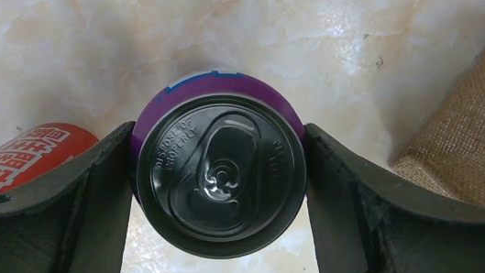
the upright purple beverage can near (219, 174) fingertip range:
0.035 m.
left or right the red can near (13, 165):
Left.
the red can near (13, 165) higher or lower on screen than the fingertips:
Lower.
